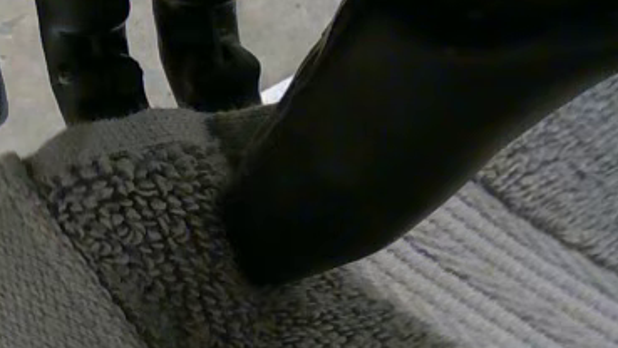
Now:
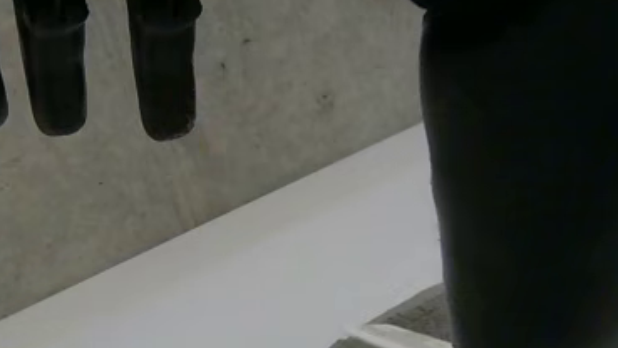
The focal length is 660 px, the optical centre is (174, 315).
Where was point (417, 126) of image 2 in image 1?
out of view
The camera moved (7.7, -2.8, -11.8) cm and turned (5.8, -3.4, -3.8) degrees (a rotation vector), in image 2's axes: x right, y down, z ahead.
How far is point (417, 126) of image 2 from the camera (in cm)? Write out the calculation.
Match in image 1: out of view, so can't triangulate
Depth by eye ≈ 82.0 cm
